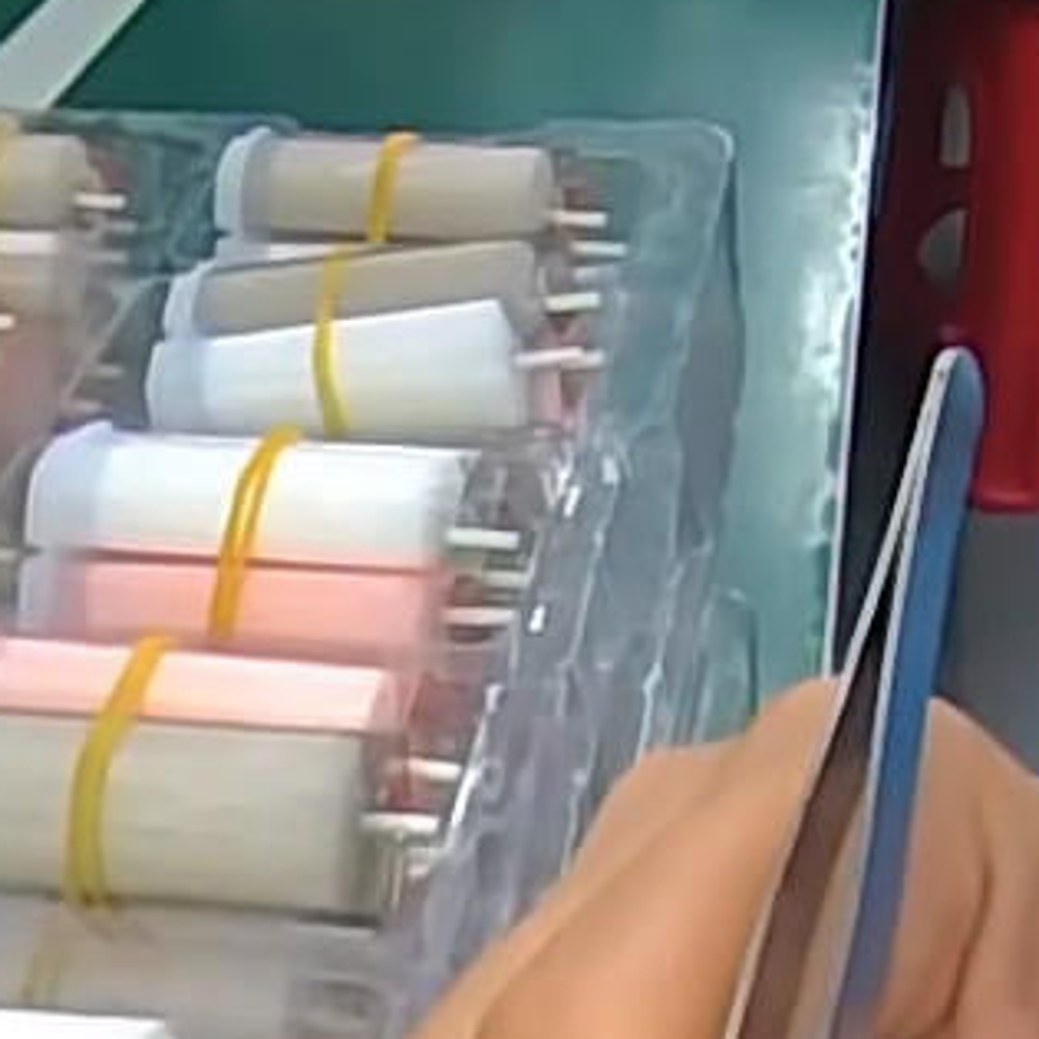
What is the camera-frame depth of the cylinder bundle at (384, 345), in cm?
33.5
